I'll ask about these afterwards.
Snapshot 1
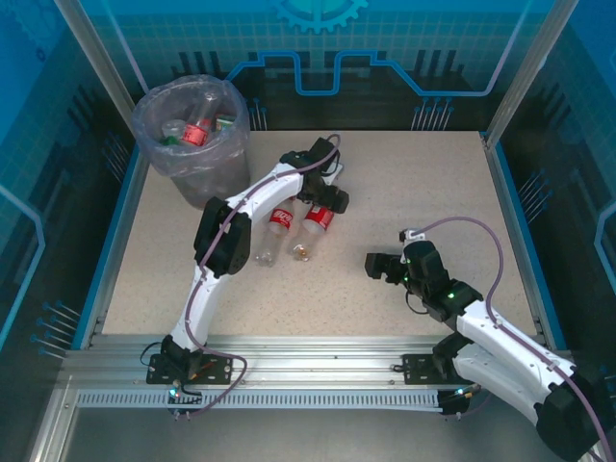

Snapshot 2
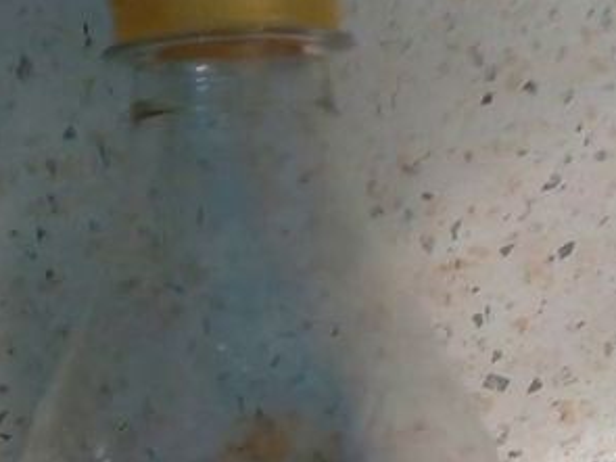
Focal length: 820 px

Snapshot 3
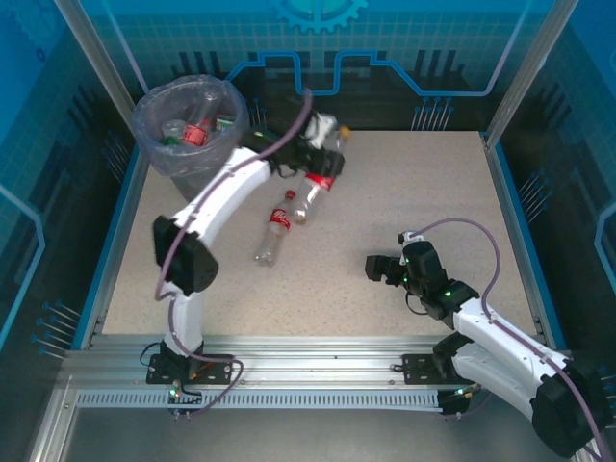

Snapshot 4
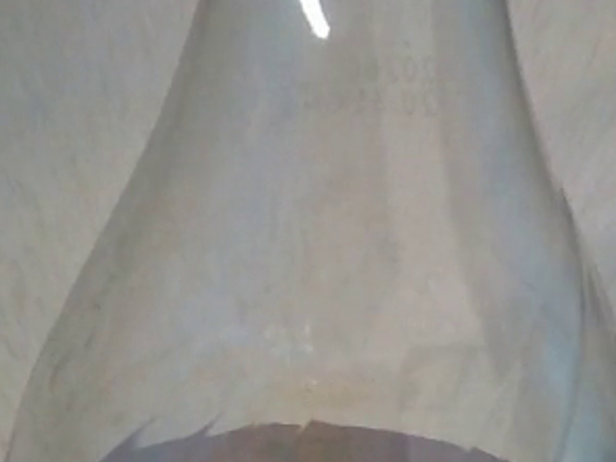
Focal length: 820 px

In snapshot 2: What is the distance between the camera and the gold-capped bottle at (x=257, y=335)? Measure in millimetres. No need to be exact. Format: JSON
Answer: {"result_mm": 146}
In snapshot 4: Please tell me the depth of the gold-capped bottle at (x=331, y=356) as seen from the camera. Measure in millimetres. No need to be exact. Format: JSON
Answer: {"result_mm": 64}
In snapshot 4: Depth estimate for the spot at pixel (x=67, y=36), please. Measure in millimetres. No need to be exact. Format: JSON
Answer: {"result_mm": 365}
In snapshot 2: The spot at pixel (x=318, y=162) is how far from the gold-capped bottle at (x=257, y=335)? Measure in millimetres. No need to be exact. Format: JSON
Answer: {"result_mm": 33}
